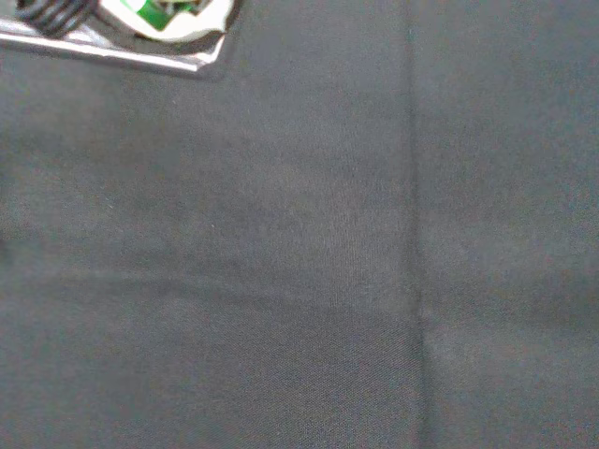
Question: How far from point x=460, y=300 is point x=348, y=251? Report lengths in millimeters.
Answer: 58mm

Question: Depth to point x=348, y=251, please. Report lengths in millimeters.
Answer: 282mm

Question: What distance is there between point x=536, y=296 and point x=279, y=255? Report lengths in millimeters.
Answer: 125mm

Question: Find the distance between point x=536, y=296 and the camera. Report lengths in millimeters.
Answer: 276mm

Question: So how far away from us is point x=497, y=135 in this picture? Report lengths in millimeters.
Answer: 332mm

